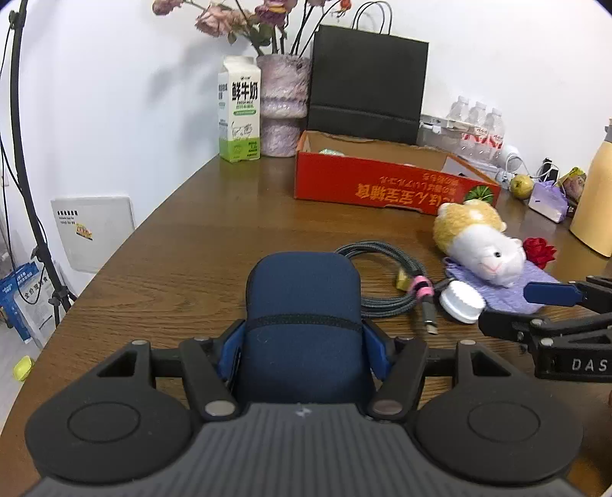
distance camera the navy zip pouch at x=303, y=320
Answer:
13.2 centimeters
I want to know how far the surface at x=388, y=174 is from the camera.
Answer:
37.3 centimeters
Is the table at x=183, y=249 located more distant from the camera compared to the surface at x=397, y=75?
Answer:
No
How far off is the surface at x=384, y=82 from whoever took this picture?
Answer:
52.7 centimeters
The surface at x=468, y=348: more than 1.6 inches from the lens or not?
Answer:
Yes
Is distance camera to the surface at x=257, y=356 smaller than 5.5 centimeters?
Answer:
No
